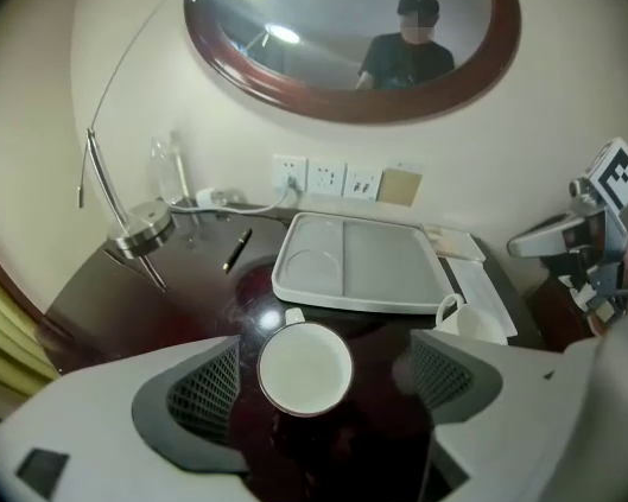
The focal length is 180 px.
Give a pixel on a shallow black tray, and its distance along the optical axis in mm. can't see any shallow black tray
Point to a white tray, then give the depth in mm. x=359, y=261, 335 mm
